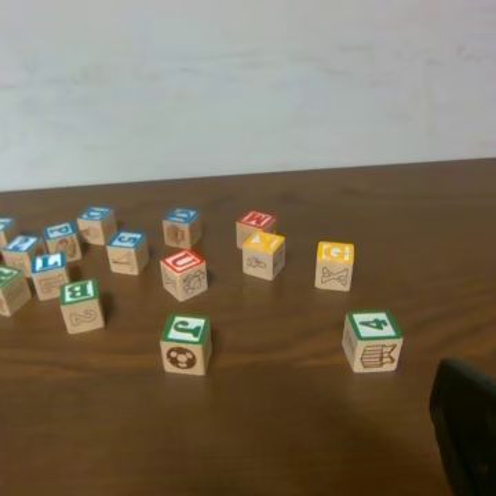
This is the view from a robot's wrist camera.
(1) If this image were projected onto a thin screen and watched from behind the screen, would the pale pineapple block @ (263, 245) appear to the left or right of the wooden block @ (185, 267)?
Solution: left
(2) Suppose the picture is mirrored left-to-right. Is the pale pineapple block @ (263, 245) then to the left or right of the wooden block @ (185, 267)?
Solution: left
